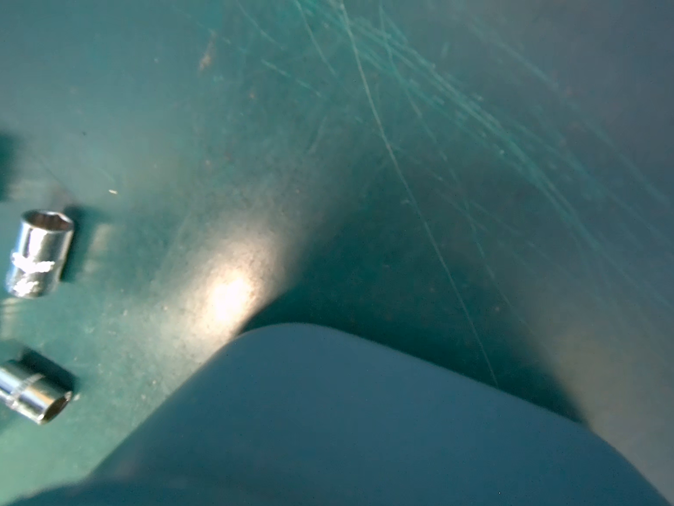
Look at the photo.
Operator: What depth does the camera see the shiny chrome cylindrical socket near 47,229 at, in m?
Robot: 0.088 m
Operator: Give the true size of the shiny chrome cylindrical socket near 47,229 along its longest axis. Give it in m.
Robot: 0.031 m
